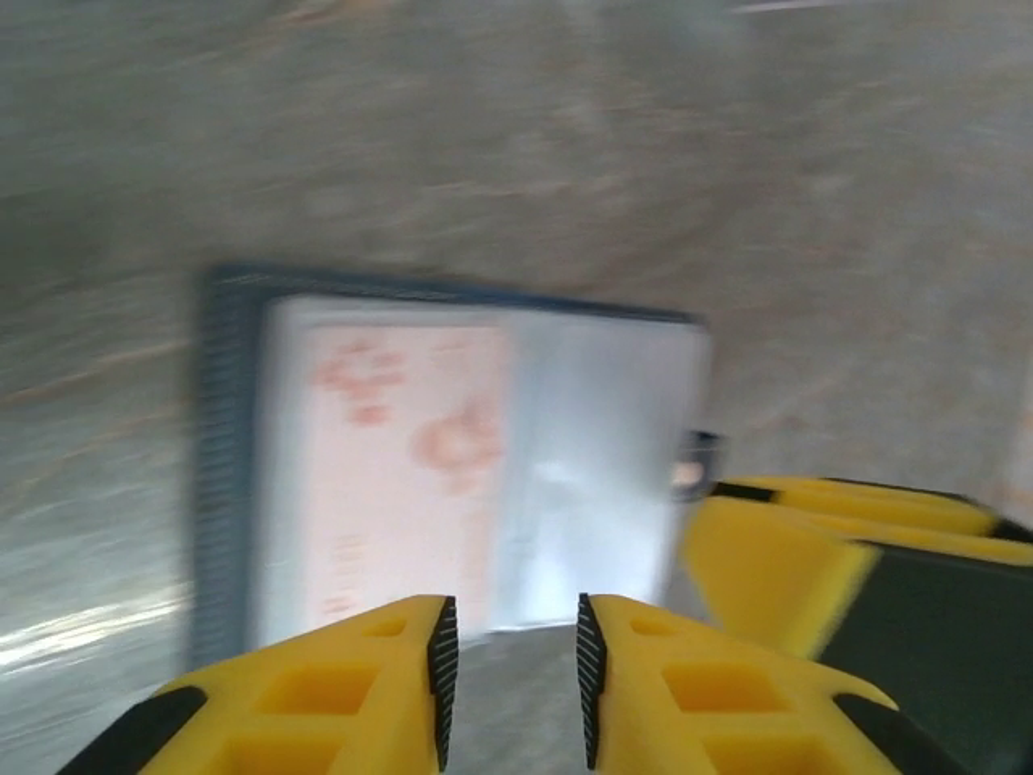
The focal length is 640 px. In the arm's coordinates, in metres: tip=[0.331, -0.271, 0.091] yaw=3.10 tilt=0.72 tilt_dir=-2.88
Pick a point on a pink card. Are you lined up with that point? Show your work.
Pink card: at (405, 469)
Where the gripper would land if it went straight down: (332, 489)
Offset right in the picture ≈ 0.019 m
Offset up in the picture ≈ 0.000 m
Picture right, in the arm's axes = (cos(yaw), sin(yaw)) = (cos(3.10), sin(3.10)) = (-0.999, 0.042)
Picture up, in the arm's axes = (-sin(yaw), cos(yaw)) = (-0.042, -0.999)
Move = offset right × picture right + offset up × picture up = 0.019 × (-0.999, 0.042) + 0.000 × (-0.042, -0.999) = (-0.019, 0.001) m
Target = tip + move = (0.331, -0.271) + (-0.019, 0.001) = (0.312, -0.270) m
Length of the move = √((-0.019)² + 0.001²) = 0.019 m
Lined up (within 0.02 m)? 0.019 < 0.02, so yes
